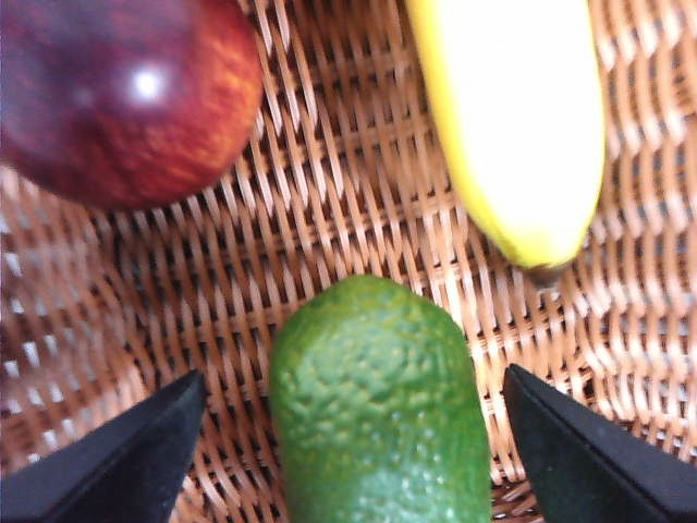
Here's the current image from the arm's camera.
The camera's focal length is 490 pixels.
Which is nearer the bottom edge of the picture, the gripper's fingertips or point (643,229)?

the gripper's fingertips

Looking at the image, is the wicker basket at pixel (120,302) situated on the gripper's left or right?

left

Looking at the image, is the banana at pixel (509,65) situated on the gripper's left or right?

right

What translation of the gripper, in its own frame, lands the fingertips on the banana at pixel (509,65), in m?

0.033 metres right; 0.073 metres up; 0.015 metres forward

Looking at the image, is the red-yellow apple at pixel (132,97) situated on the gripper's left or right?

left

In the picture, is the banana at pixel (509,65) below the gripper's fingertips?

no

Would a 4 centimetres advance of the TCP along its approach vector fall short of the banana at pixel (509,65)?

no

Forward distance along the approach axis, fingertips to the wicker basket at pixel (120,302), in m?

about 0.028 metres

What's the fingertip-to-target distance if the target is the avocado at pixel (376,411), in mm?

about 17 millimetres

